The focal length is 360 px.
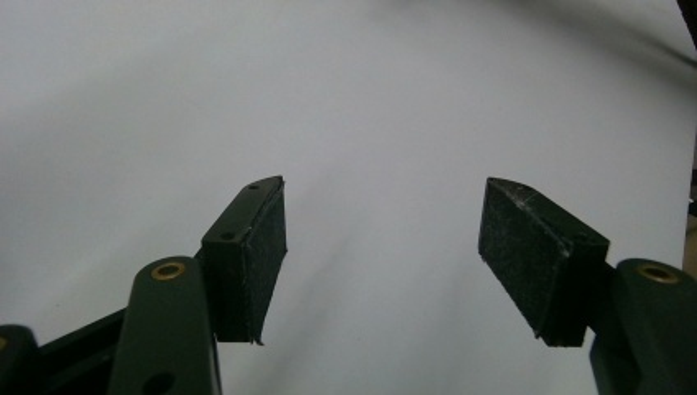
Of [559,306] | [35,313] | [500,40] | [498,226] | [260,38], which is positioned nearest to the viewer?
[559,306]

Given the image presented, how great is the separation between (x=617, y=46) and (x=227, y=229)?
368 mm

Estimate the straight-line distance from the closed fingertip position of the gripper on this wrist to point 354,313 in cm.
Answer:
7.1

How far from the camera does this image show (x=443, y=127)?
22.3 centimetres

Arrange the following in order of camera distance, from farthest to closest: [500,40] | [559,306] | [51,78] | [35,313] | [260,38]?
[500,40], [260,38], [51,78], [35,313], [559,306]

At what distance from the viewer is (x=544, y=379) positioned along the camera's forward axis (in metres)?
0.167

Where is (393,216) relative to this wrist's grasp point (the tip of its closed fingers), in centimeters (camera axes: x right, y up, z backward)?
(1.4, -0.8, -7.6)

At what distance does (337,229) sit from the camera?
177mm

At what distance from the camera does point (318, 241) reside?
17.2 centimetres

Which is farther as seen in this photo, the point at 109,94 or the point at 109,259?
the point at 109,94

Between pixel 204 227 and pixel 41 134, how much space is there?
0.295 feet

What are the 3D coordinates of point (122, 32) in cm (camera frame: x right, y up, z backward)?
(-13.0, 9.5, -20.3)

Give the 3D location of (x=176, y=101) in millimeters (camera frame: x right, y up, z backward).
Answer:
(-92, 52, -190)

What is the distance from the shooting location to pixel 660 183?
0.243 metres

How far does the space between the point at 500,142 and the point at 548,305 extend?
0.173m

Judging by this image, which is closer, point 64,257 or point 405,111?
point 64,257

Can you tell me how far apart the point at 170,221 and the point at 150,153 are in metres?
0.038

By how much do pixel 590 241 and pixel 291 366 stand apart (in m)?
0.120

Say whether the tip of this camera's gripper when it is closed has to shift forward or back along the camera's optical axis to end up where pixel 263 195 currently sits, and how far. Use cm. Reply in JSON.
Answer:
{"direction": "back", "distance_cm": 2.0}

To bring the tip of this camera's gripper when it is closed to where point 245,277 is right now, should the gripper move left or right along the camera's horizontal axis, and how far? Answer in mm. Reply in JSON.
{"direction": "left", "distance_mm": 31}

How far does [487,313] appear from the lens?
0.176m

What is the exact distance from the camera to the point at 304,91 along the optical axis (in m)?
0.212

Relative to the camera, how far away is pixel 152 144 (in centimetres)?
17.6

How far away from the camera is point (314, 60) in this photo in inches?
8.87

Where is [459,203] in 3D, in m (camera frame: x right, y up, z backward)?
(0.062, -0.003, -0.201)

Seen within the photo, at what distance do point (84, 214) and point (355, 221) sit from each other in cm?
12.2

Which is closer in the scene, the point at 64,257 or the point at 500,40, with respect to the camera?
the point at 64,257
